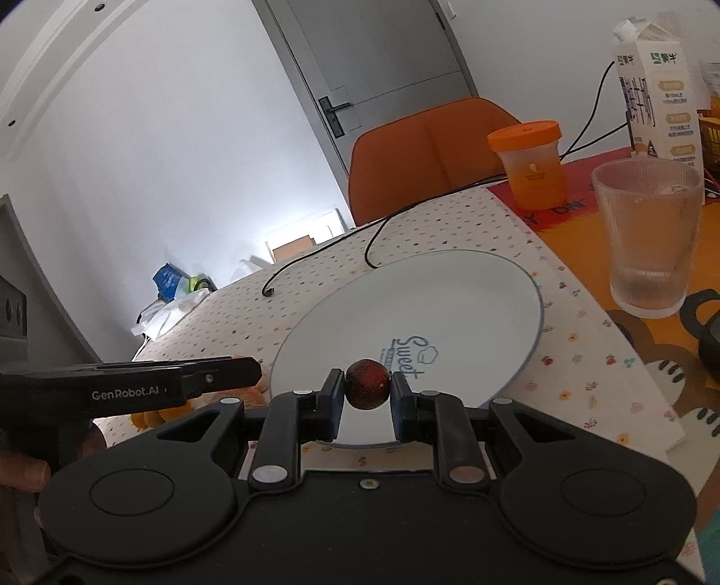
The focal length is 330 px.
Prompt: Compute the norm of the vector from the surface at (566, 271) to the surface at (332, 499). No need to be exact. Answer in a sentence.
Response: The Euclidean distance from the surface at (566, 271) to the surface at (332, 499) measures 28 cm.

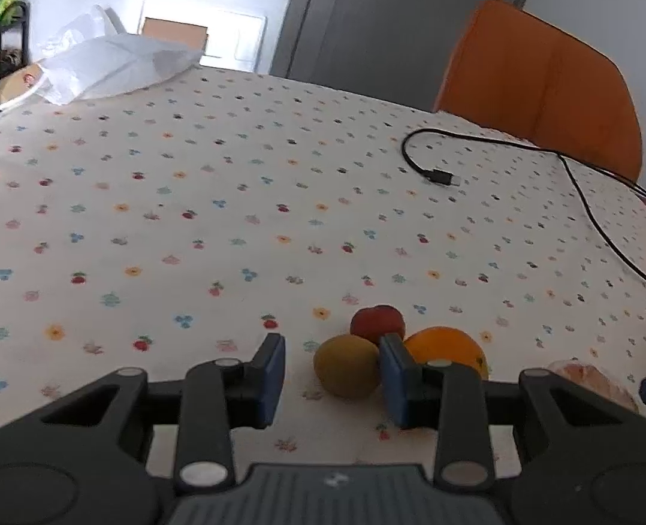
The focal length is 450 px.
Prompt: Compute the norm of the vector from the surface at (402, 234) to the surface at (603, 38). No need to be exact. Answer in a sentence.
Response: The Euclidean distance from the surface at (402, 234) to the surface at (603, 38) measures 135 cm.

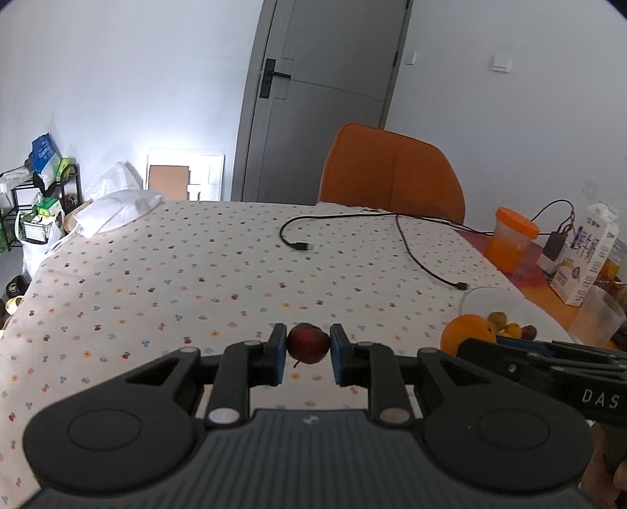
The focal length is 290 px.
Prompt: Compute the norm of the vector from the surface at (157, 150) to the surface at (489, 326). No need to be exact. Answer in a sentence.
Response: The Euclidean distance from the surface at (157, 150) to the surface at (489, 326) measures 174 cm.

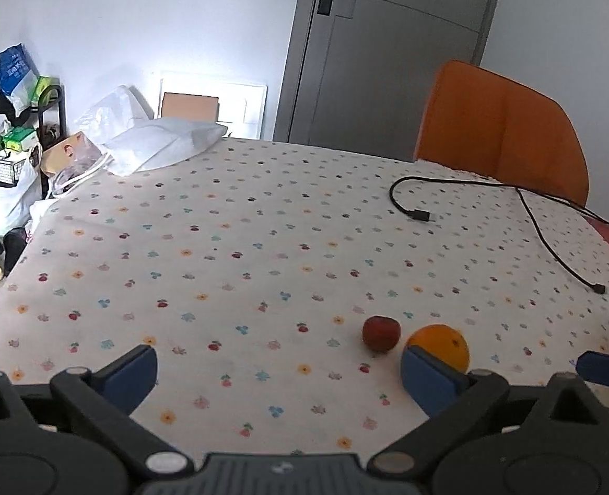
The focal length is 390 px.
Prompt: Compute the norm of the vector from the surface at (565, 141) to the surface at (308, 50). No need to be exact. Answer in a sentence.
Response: The Euclidean distance from the surface at (565, 141) to the surface at (308, 50) measures 114 cm.

